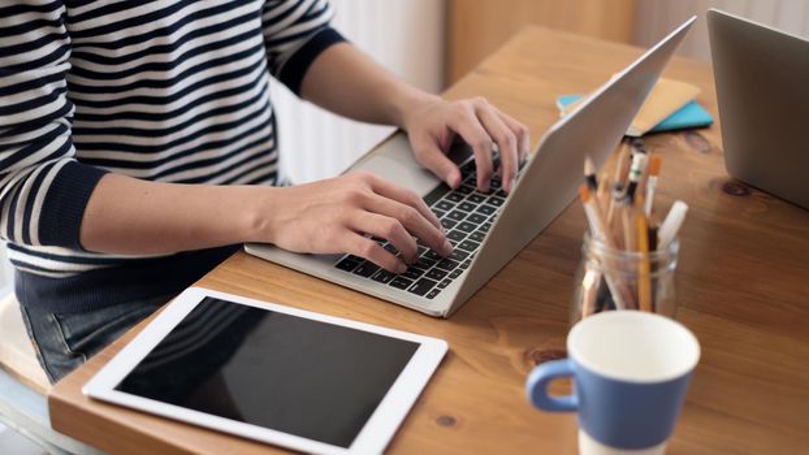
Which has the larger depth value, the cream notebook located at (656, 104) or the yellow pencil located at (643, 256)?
The cream notebook.
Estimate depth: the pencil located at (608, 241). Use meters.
1.389 m.
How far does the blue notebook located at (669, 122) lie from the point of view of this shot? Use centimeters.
190.0 cm.
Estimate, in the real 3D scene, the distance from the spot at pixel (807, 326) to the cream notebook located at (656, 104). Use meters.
0.460 m.
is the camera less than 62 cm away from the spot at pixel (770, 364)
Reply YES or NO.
NO.
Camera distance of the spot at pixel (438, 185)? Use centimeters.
179.2 cm.
